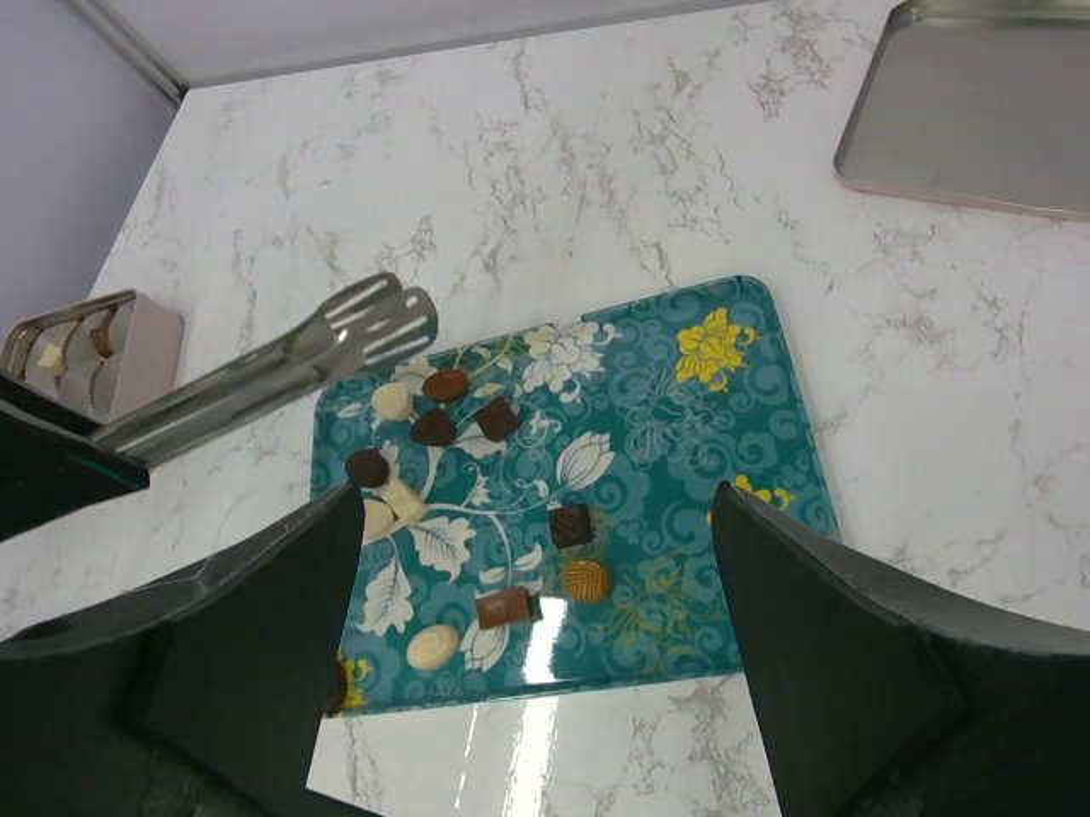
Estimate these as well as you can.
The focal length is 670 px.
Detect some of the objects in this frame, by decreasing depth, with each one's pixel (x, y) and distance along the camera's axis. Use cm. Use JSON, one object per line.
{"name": "brown chocolate", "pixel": [99, 339], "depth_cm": 66.9}
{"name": "pink box", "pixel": [147, 336], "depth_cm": 63.6}
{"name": "white chocolate", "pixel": [394, 400], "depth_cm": 53.3}
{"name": "brown chocolate", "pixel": [441, 387], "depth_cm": 52.2}
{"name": "brown chocolate", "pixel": [367, 468], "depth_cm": 51.5}
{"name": "brown chocolate", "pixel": [435, 426], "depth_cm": 50.6}
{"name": "white chocolate", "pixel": [404, 502], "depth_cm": 49.7}
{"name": "brown chocolate", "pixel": [496, 419], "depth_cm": 49.2}
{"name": "gray metal tray", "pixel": [986, 104], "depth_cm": 48.3}
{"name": "white chocolate", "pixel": [435, 645], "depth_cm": 45.1}
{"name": "teal floral placemat", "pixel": [562, 542], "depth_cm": 44.9}
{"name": "brown chocolate", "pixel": [569, 525], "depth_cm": 44.8}
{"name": "brown chocolate", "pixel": [513, 605], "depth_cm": 43.9}

